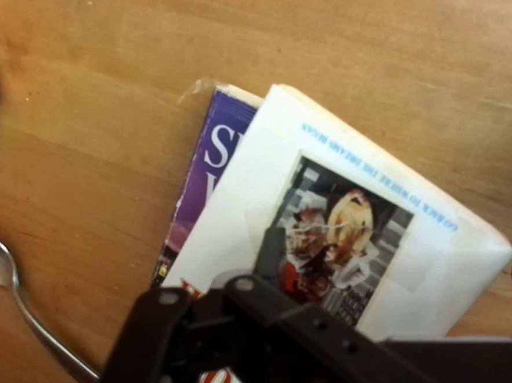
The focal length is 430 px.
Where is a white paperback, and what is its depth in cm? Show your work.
Position in the image: (393, 258)
Endpoints: (219, 181), (458, 317)
Size in the image = sqrt((458 - 219)^2 + (317 - 181)^2) = 275 px
Physical size ≈ 10.5 cm
Distance = focal length * physical size / size in the image = 430 * 10.5 / 275 = 16.4 cm
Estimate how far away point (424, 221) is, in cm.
15.1
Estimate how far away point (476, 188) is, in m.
0.190
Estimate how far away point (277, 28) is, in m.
0.206
